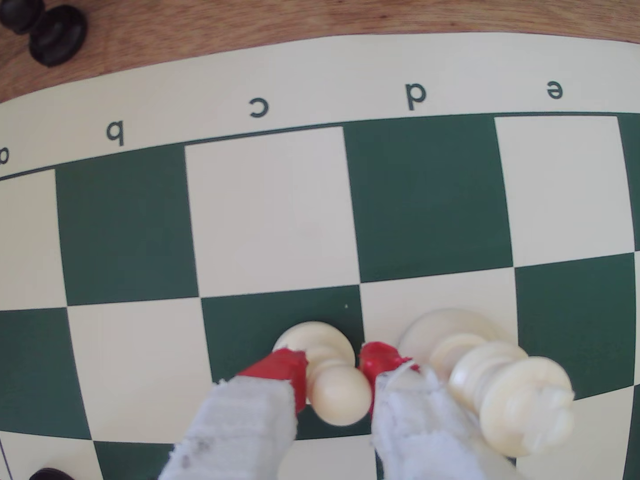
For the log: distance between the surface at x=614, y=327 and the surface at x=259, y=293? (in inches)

Looks like 4 inches.

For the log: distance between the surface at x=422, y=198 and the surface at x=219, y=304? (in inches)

Looks like 2 inches.

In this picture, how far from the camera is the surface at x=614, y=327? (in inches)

It's 5 inches away.

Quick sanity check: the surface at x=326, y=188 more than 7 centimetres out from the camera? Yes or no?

Yes

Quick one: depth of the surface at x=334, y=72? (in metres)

I'd say 0.13 metres.

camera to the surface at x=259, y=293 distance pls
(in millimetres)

It's 127 millimetres away.

